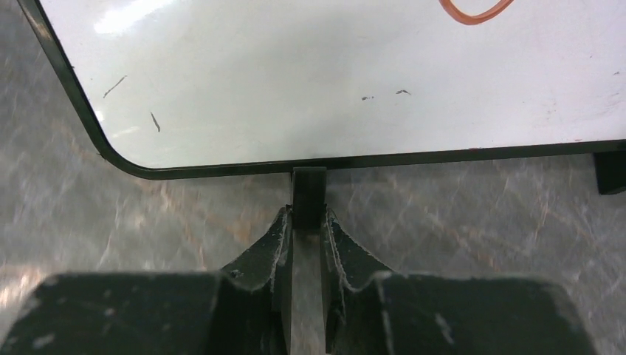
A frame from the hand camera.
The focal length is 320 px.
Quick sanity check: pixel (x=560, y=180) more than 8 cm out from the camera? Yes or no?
yes
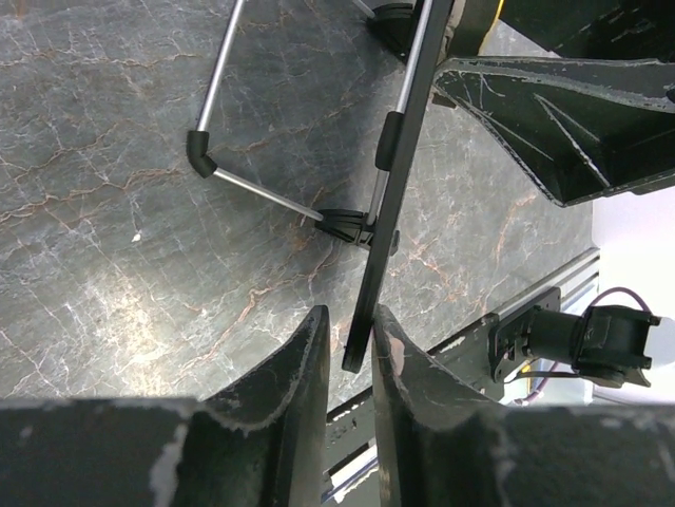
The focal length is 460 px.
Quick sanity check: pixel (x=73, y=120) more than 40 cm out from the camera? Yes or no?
no
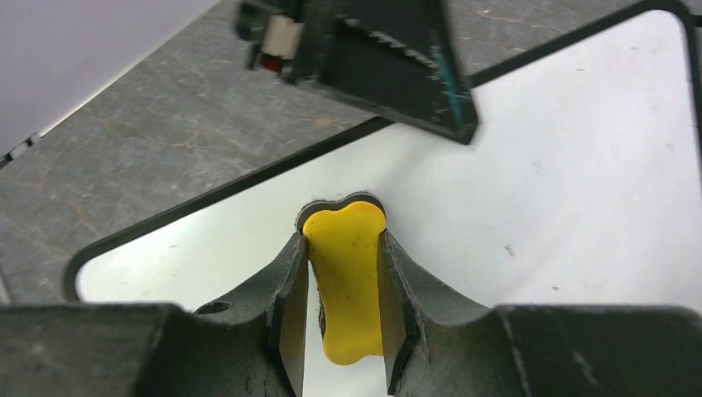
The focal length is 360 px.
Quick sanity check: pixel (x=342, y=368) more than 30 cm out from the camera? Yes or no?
no
